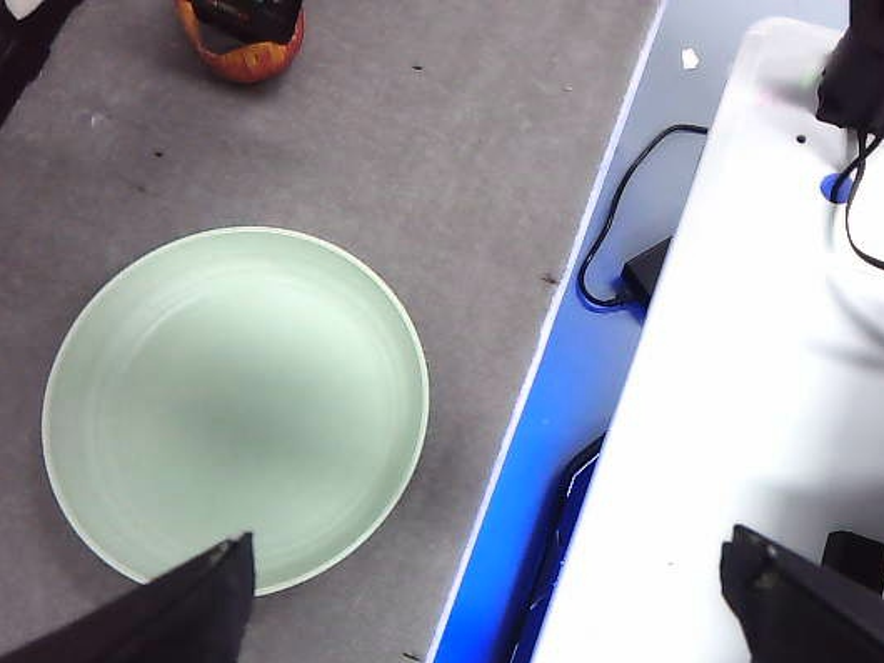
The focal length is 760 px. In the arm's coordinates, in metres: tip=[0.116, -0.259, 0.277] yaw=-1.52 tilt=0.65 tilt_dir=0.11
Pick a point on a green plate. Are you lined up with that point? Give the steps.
Green plate: at (236, 390)
Going straight down, the gripper lands at: (515, 604)
Gap right in the image ≈ -0.154 m
Gap up in the image ≈ 0.116 m
Image right, in the arm's axes = (cos(yaw), sin(yaw)) = (cos(-1.52), sin(-1.52)) = (0.051, -0.999)
Image up, in the arm's axes = (-sin(yaw), cos(yaw)) = (0.999, 0.051)
Move = gap right × image right + gap up × image up = -0.154 × (0.051, -0.999) + 0.116 × (0.999, 0.051) = (0.108, 0.160) m
Goal = tip + move = (0.116, -0.259) + (0.108, 0.160) = (0.224, -0.099) m
Length of the move = √(0.108² + 0.160²) = 0.193 m
Lined up (within 0.02 m)? 0.193 ≥ 0.02, so no
